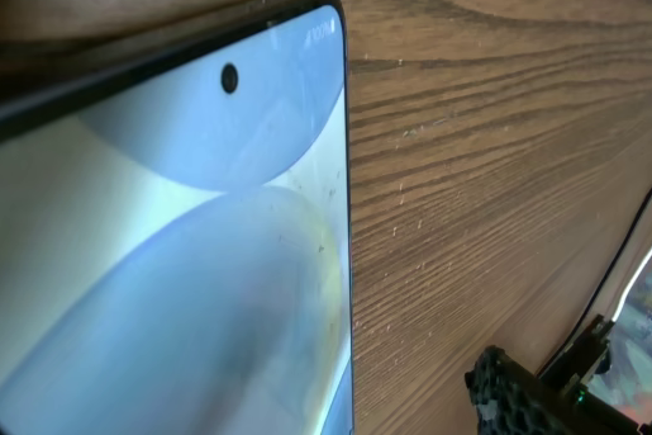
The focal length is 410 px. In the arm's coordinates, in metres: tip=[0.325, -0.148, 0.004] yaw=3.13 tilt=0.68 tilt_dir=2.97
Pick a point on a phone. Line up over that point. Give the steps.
Phone: pixel (134, 292)
Spot straight below the gripper: (287, 341)
Error right in the image: about -0.031 m
Error up in the image: about 0.034 m
Image right, in the arm's axes = (cos(yaw), sin(yaw)) = (cos(3.13), sin(3.13)) = (-1.000, 0.012)
Image up, in the arm's axes = (-sin(yaw), cos(yaw)) = (-0.012, -1.000)
Move = error right * image right + error up * image up = -0.031 * (-1.000, 0.012) + 0.034 * (-0.012, -1.000) = (0.031, -0.034) m
Goal = tip + move = (0.325, -0.148) + (0.031, -0.034) = (0.356, -0.182) m
Length of the move = sqrt(0.031^2 + (-0.034)^2) = 0.046 m
Lined up before moving (within 0.02 m)? 0.046 >= 0.02, so no
